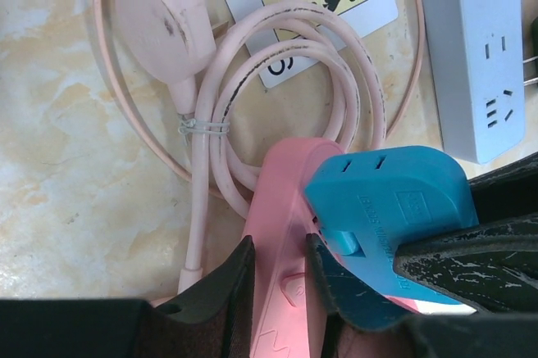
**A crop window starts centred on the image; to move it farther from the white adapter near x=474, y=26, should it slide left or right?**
left

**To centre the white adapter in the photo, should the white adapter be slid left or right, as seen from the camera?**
left

